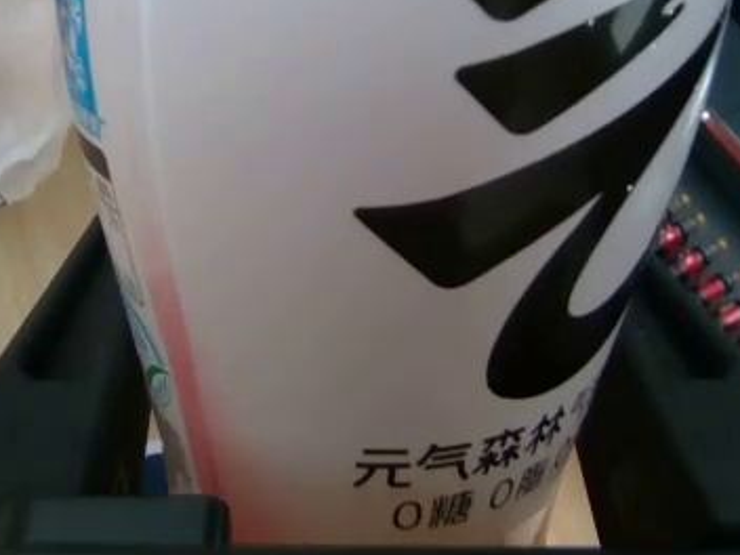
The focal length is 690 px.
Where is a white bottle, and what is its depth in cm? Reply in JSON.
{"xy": [429, 181], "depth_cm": 5.8}
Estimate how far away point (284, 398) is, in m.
0.07
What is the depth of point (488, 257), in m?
0.06
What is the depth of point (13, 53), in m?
0.30
